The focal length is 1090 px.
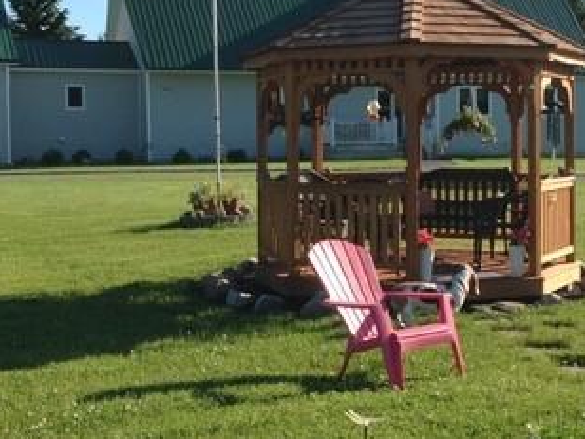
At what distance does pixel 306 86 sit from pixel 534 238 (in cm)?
264

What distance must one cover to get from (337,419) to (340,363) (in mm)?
1569

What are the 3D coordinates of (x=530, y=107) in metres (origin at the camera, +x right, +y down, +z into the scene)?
(2.31, -1.09, 10.34)

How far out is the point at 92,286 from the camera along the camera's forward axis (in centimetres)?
1161

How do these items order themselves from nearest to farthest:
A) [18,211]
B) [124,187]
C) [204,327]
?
1. [204,327]
2. [18,211]
3. [124,187]

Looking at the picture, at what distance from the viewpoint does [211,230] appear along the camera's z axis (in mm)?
16718

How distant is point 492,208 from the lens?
1152 cm

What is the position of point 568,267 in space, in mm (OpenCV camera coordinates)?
(2817, 489, 10905)

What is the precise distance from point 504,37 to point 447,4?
76 centimetres

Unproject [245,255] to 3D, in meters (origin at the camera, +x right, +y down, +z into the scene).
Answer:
(-0.58, 0.45, 13.86)

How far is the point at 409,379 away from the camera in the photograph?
7.13 m

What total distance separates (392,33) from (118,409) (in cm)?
472

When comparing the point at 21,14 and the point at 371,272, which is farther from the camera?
the point at 21,14

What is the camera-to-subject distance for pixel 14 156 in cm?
3753

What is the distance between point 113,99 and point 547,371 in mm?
32482

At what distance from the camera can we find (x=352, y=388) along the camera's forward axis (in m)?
6.93

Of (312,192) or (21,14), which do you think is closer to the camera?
(312,192)

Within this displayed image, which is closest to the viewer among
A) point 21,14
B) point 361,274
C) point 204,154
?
point 361,274

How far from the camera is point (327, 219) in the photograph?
10324 mm

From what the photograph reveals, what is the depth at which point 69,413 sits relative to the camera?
6.50m

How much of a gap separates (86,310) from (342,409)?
174 inches

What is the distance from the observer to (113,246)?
48.8ft

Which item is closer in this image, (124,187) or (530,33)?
(530,33)
